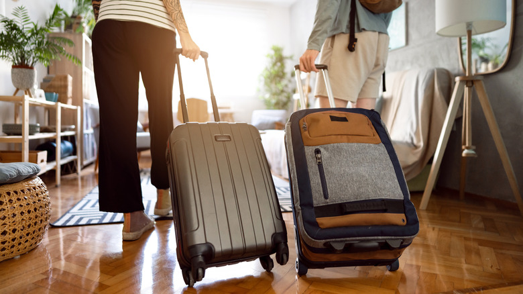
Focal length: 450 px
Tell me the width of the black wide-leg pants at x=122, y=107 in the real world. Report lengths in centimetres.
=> My estimate is 35 centimetres.
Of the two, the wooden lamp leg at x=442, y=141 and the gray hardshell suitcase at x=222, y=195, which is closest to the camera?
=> The gray hardshell suitcase, it seems.
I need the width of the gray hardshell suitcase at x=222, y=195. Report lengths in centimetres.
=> Close to 42 centimetres.
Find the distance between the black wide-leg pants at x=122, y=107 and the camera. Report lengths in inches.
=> I'd say 85 inches.
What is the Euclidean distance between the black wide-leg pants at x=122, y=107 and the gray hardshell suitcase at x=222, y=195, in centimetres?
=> It's about 73 centimetres.
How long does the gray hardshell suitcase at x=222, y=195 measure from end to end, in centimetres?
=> Looks like 90 centimetres.
